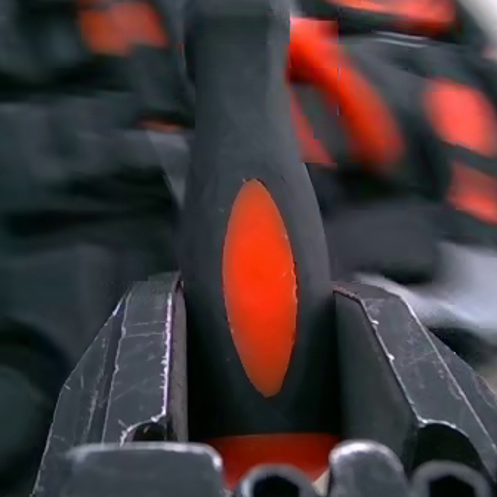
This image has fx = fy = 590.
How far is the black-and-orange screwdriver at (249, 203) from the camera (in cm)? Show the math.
Physical span: about 2.0 cm
Edge pixels: (184, 208), (315, 199)
Span in pixels = sqrt((315 - 184)^2 + (208 - 199)^2) = 131 px
Distance = focal length * physical span / span in pixels = 590 * 2.0 / 131 = 9.0 cm
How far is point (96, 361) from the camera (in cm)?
6.6
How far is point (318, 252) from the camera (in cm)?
8.5
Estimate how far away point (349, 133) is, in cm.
24.4
